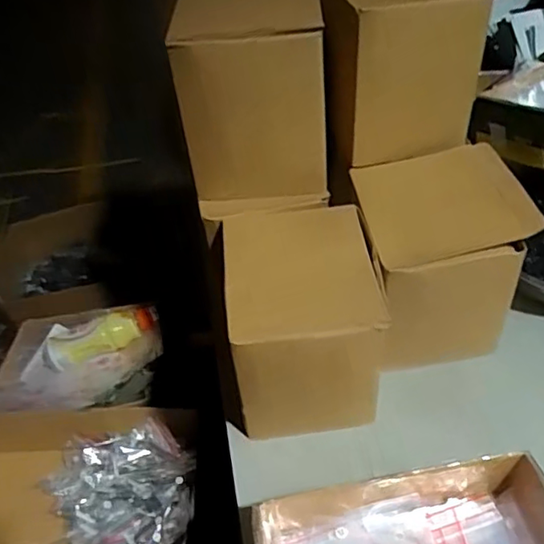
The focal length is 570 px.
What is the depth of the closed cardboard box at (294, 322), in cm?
60.9
